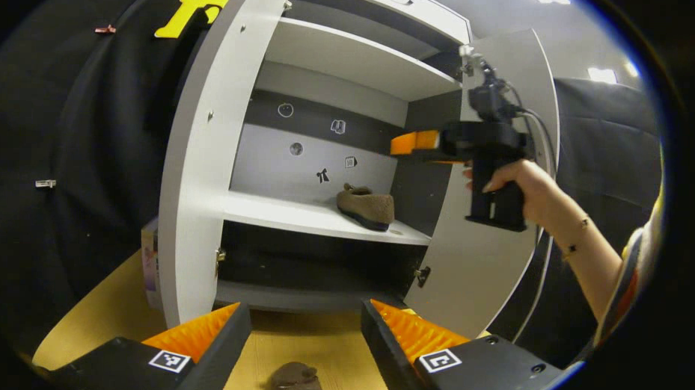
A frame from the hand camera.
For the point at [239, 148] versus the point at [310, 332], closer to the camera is the point at [310, 332].
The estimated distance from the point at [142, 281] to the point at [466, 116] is 980 mm.
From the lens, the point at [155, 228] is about 381 mm away.
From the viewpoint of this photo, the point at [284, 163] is 664 mm away.
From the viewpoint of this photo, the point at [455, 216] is 490 mm away.
